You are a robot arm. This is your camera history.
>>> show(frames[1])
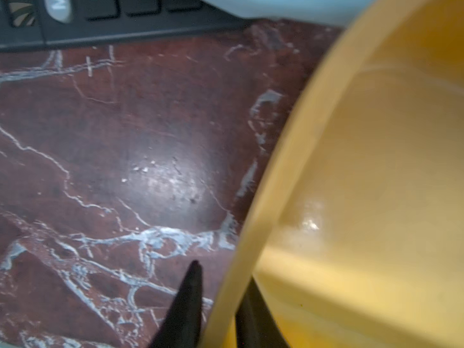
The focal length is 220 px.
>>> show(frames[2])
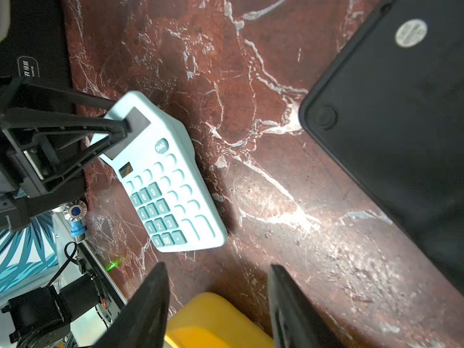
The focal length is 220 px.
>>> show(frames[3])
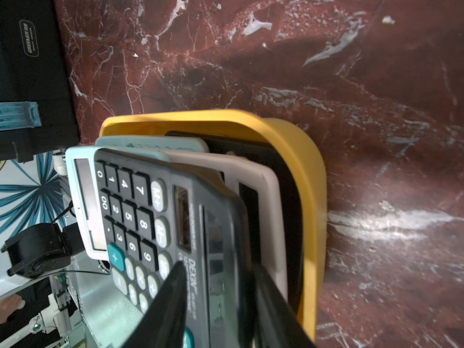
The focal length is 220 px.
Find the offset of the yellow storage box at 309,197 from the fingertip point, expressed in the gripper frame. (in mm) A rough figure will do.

To get to the yellow storage box at 309,197: 42 millimetres to the right, 28 millimetres up and 17 millimetres forward.

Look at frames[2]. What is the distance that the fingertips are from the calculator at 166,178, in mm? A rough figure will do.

roughly 111 millimetres

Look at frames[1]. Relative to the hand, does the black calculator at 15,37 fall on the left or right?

left

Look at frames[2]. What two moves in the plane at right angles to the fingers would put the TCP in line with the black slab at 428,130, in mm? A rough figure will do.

The offset is 82 millimetres to the right and 58 millimetres up.

